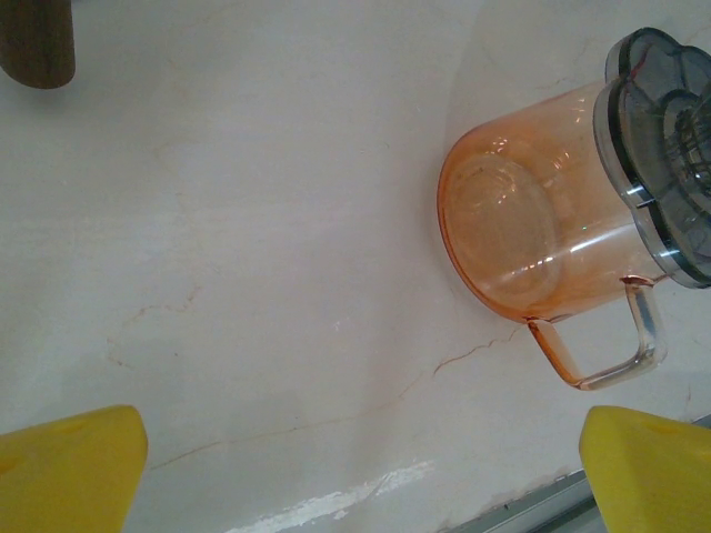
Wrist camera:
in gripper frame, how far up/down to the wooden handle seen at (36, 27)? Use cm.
It's 7.9 cm up.
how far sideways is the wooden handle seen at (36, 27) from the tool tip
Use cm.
8.7 cm left.
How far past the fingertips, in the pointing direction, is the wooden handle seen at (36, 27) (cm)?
6.1 cm or so.
